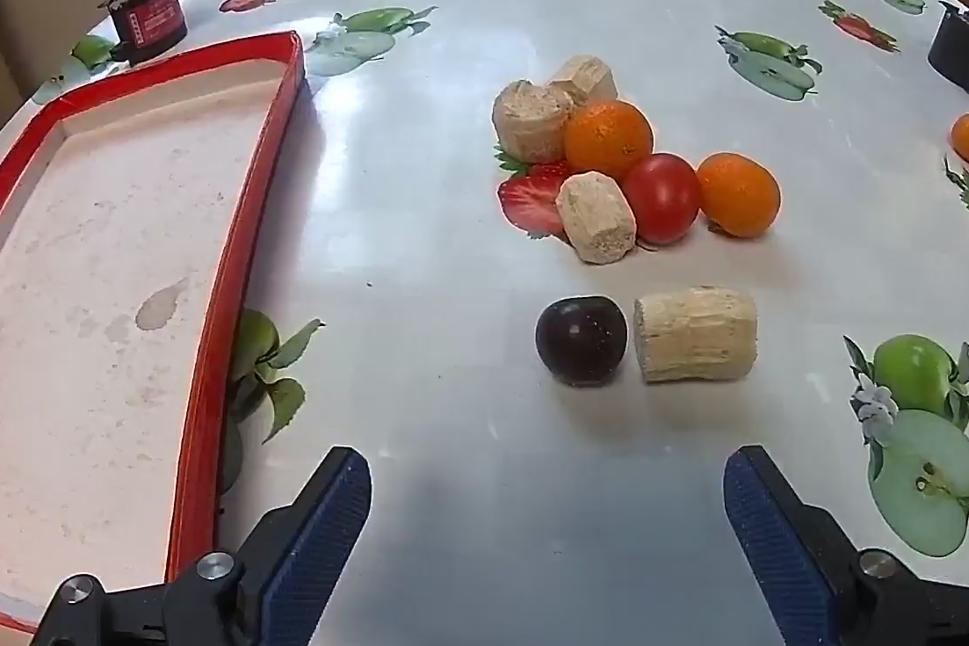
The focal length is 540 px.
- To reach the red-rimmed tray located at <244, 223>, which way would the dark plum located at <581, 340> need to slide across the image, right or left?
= left
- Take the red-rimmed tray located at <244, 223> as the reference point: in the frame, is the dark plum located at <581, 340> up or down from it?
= down
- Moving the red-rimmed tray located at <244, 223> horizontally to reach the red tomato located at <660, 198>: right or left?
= right
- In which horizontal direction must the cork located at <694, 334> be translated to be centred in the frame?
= left
